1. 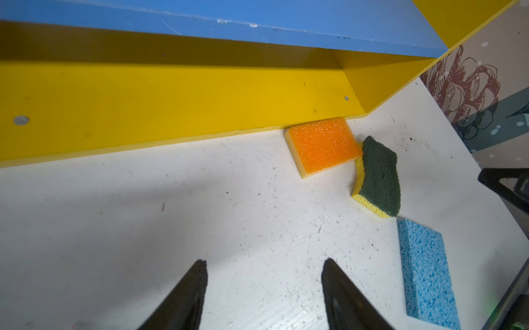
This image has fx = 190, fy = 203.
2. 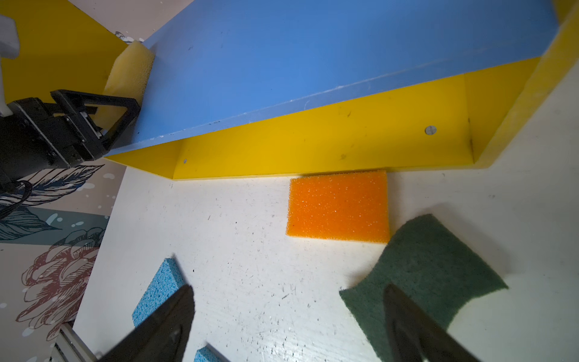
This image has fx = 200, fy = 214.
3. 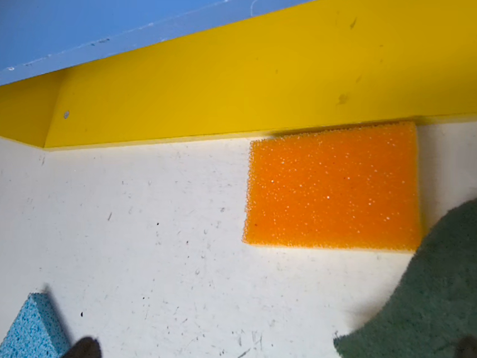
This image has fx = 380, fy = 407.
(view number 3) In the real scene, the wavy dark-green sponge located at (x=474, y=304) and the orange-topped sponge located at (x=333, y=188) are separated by 9.2 centimeters, point to point.
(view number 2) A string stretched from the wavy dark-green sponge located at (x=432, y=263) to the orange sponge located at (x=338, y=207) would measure 9.3 centimeters.
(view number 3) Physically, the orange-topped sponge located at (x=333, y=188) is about 11.3 centimeters in length.
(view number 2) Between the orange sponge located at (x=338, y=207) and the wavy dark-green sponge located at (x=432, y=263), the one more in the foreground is the wavy dark-green sponge.
